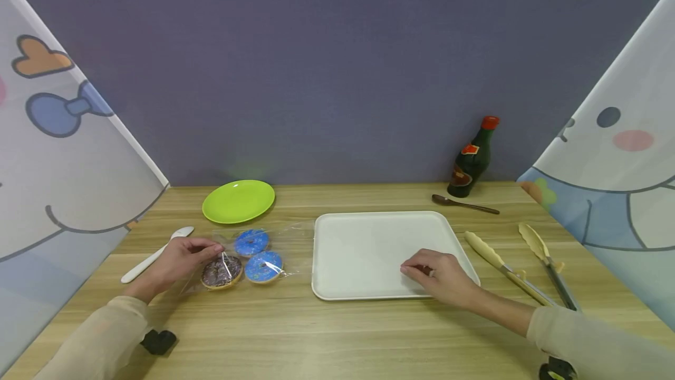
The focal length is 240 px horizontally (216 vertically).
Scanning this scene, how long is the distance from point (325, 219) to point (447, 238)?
0.266m

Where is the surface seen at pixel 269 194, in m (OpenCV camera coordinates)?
(-0.179, 0.014, 0.610)

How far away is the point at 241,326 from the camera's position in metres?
0.384

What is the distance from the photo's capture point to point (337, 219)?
1.795 feet

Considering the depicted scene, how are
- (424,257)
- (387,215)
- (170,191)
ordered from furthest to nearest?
(170,191)
(387,215)
(424,257)

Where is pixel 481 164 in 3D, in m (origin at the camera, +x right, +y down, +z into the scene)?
(0.335, -0.065, 0.561)

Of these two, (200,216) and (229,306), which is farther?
(200,216)

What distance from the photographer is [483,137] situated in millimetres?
534

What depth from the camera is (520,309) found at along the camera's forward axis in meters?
0.304

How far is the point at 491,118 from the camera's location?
50.7cm

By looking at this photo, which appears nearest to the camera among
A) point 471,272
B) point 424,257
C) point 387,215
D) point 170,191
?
point 424,257

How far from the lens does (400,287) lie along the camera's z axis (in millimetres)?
420

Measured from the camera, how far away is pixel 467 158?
567mm

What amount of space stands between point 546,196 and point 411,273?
0.469m

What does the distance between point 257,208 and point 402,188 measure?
1.277ft

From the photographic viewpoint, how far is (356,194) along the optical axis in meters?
0.646

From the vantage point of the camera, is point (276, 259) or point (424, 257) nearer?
point (424, 257)

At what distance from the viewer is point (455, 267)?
0.363 meters

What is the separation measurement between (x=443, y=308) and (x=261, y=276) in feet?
1.049

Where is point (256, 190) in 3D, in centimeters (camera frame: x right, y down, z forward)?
(-21.0, 0.0, 59.8)

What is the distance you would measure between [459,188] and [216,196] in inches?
24.34

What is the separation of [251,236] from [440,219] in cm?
41.5
